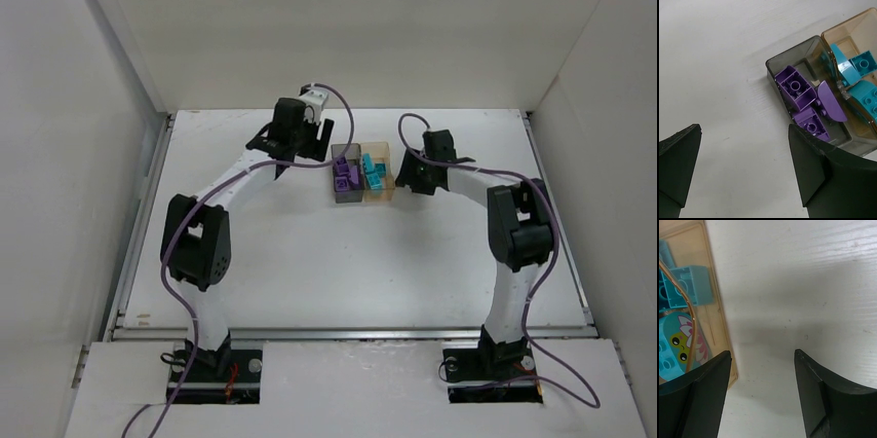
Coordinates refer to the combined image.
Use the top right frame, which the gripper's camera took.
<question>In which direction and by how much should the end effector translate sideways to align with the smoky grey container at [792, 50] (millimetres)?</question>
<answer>Approximately 62 millimetres right.</answer>
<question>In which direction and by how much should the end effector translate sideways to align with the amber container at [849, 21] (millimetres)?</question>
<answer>Approximately 146 millimetres right.</answer>
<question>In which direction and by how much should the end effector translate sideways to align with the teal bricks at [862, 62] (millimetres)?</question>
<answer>Approximately 172 millimetres right.</answer>
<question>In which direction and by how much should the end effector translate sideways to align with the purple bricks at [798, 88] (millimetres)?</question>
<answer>Approximately 73 millimetres right.</answer>
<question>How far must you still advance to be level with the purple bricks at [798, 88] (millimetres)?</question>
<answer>Approximately 101 millimetres.</answer>
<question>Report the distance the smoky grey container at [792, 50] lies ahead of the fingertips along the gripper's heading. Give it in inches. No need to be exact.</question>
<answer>About 5 inches along the axis.</answer>
